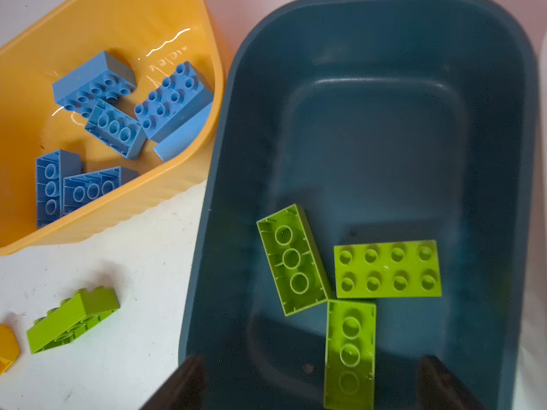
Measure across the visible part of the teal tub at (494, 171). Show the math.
Physical size ≈ 16.5 cm
Opposite edges: (201, 216), (526, 243)
Size in pixels = √((526 − 201)² + (243 − 216)²) = 326 px
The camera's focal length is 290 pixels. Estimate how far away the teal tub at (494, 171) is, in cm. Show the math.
Depth = focal length × physical size ÷ size in pixels = 290 × 16.5 ÷ 326 = 14.7 cm
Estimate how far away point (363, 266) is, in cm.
18.8
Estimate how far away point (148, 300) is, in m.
0.255
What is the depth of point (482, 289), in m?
0.155
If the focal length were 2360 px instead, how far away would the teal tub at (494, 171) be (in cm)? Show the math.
Depth = focal length × physical size ÷ size in pixels = 2360 × 16.5 ÷ 326 = 119.4 cm
